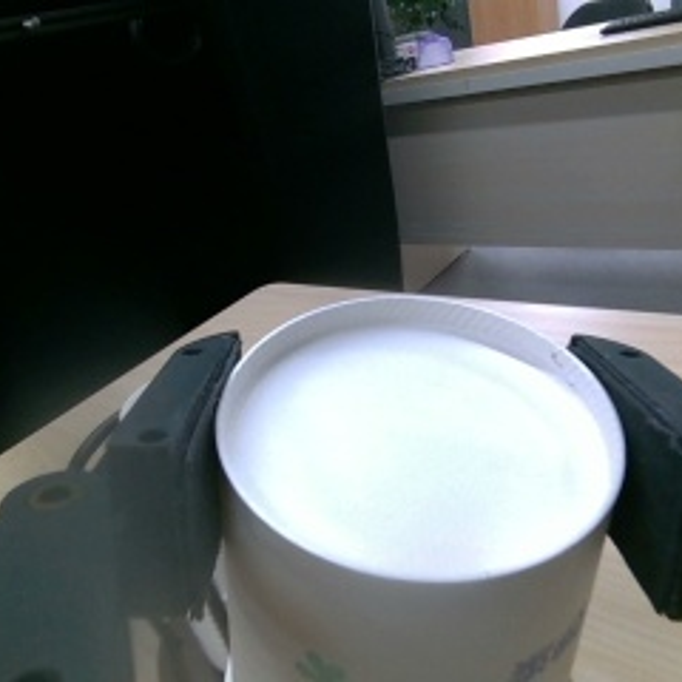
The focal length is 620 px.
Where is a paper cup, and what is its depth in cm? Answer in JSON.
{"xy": [421, 447], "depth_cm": 8.2}
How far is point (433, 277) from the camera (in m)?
1.99
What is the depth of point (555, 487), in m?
0.08
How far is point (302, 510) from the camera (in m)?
0.07
